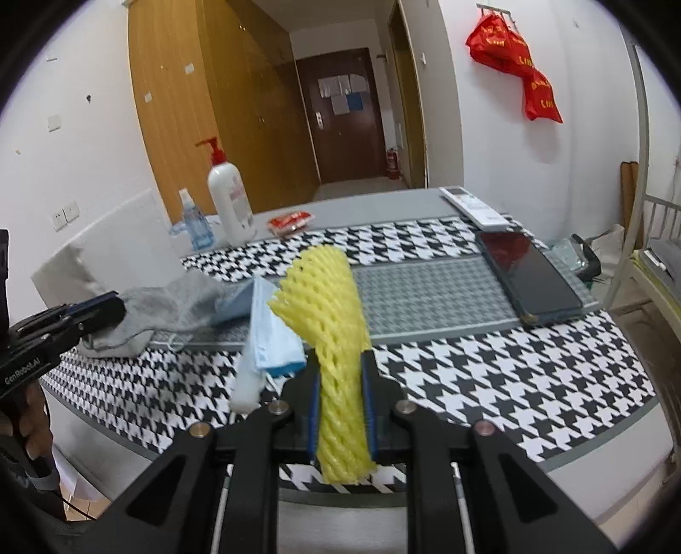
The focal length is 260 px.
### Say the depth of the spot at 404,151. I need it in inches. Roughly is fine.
105in.

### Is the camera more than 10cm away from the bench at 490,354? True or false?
true

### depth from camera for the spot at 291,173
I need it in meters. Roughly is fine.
Approximately 2.43m.

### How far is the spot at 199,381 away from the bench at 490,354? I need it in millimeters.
Somewhere around 247mm.

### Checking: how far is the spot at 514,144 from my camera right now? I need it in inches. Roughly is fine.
Depth: 38in.

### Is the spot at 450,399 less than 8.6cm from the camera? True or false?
false

